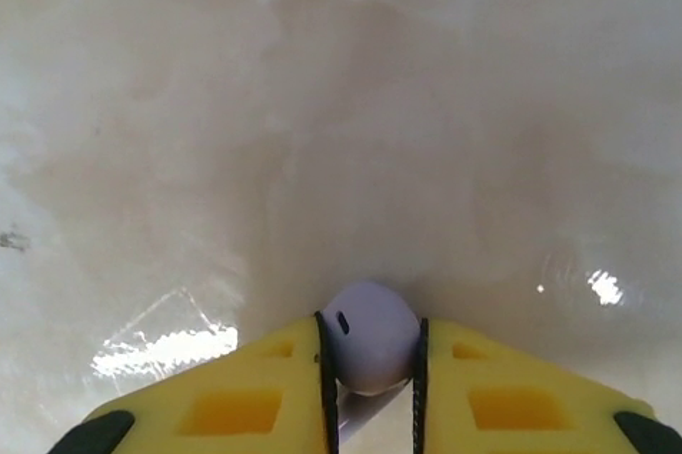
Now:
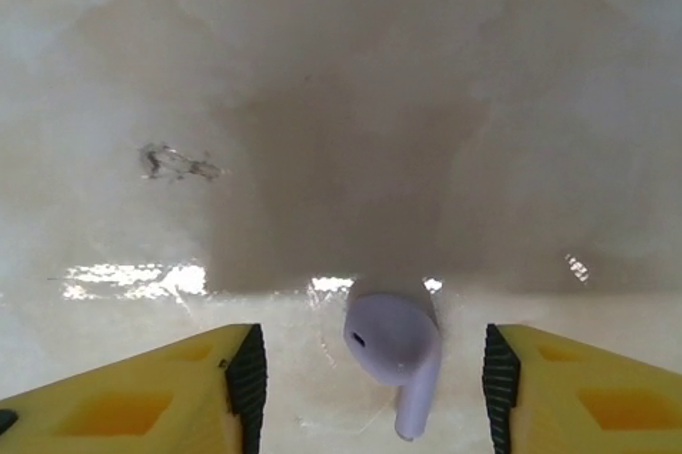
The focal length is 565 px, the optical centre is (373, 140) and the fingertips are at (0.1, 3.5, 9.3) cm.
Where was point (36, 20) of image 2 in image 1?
out of view
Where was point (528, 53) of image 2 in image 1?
[318, 74]
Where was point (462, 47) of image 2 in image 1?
[248, 78]
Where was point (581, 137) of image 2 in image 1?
[397, 156]
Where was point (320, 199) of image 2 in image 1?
[135, 256]
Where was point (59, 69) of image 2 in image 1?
out of view
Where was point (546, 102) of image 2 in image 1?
[350, 123]
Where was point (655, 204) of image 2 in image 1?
[499, 220]
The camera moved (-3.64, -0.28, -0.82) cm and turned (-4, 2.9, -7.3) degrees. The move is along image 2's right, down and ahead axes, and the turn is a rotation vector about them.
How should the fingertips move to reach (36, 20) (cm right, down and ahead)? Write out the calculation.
Same point in image 1: out of view, so can't triangulate
Estimated depth ≈ 9.2 cm
Right of the camera = (x - centre x) * depth / focal length = (36 - 373) * 9.2 / 565 = -5.5 cm
Down from the camera = (y - centre y) * depth / focal length = (20 - 140) * 9.2 / 565 = -2.0 cm
Offset = (right, down, depth) - fingertips = (-5.5, -2.0, 9.2) - (0.1, 3.5, 9.3) = (-5.6, -5.5, -0.1) cm
Between the fingers? no
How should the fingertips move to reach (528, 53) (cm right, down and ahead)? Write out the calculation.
Same point in image 1: (318, 74)
Lens distortion: small
Corrected for the turn = (318, 74) rotated by (4, -2.9, 7.3) degrees = (300, 25)
Shift in x = 300 - 528 = -228 px
Pixels from centre = 300 - 373 = -73 px
Depth = (focal length * move right - pixels from centre * move ahead) / shift = (565 * (-3.64) - (-73) * (-0.82)) / (-228) = (-2056.6 - 59.86) / (-228) = -2116.46 / (-228) = 9.3 cm
Right of the camera = (x - centre x) * depth / focal length = (528 - 373) * 9.3 / 565 = 2.6 cm
Down from the camera = (y - centre y) * depth / focal length = (53 - 140) * 9.3 / 565 = -1.4 cm
Offset = (right, down, depth) - fingertips = (2.6, -1.4, 9.3) - (0.1, 3.5, 9.3) = (2.5, -4.9, 0.0) cm
Between the fingers? no
